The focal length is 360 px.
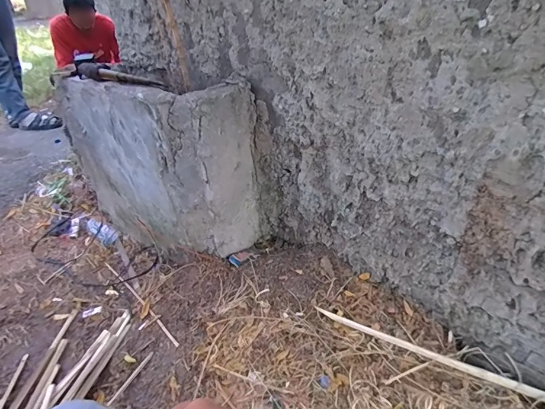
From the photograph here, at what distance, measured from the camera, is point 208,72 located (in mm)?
1100

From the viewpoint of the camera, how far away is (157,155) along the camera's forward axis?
0.983m

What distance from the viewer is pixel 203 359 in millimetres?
943

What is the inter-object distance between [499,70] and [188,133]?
69.5cm

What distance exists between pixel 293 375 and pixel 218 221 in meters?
0.473

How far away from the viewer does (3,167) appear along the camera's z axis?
5.980 ft

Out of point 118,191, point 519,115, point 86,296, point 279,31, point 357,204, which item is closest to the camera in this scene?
point 519,115

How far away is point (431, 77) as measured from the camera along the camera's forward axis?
28.45 inches

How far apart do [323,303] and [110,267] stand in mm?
768

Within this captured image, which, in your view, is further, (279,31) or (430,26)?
(279,31)

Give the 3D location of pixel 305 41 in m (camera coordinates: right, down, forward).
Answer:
(0.079, -0.394, 0.858)

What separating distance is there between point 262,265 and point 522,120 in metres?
0.764

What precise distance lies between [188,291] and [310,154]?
1.850 feet

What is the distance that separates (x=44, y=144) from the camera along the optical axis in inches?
80.56

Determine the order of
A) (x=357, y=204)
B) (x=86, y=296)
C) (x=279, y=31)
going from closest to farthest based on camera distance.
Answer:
(x=279, y=31) → (x=357, y=204) → (x=86, y=296)

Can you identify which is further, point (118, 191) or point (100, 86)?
point (118, 191)

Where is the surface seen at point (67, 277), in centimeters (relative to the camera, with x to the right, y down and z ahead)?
(-72.3, 25.8, 125.1)

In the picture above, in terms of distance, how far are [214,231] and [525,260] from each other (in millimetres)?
792

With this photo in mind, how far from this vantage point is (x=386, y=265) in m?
1.019

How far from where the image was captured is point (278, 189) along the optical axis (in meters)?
1.148

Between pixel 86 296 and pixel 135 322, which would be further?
pixel 86 296

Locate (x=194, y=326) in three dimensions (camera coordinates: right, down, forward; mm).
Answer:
(-226, 352, 1022)

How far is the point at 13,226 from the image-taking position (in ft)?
4.734
